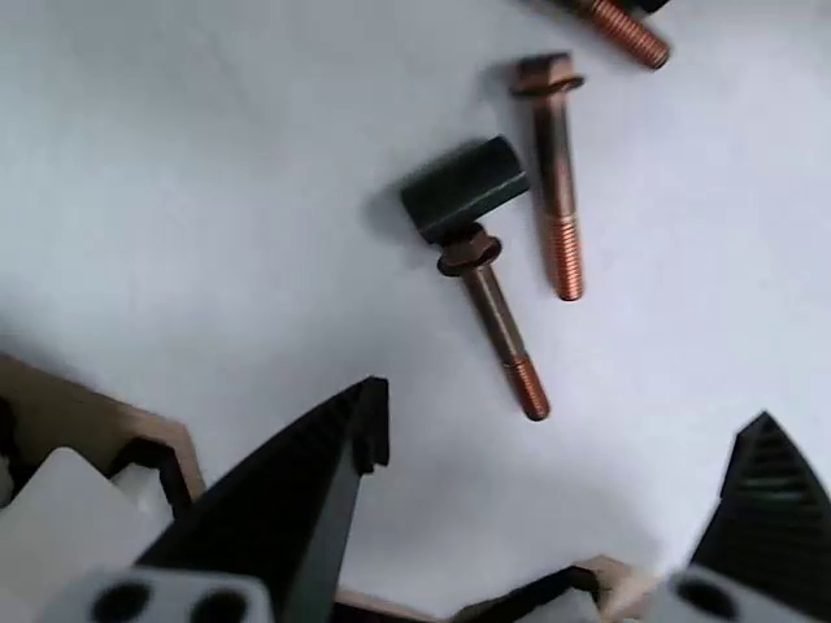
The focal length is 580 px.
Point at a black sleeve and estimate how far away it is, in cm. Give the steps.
Pixel: (465, 190)
Opposite edges: (412, 220), (516, 154)
Apparent size = sqrt((516 - 412)^2 + (220 - 154)^2) = 123 px
Physical size: about 3.6 cm
Depth = focal length * physical size / apparent size = 580 * 3.6 / 123 = 17.0 cm
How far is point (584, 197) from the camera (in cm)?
18.7
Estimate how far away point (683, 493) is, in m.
0.231
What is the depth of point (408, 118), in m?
0.174
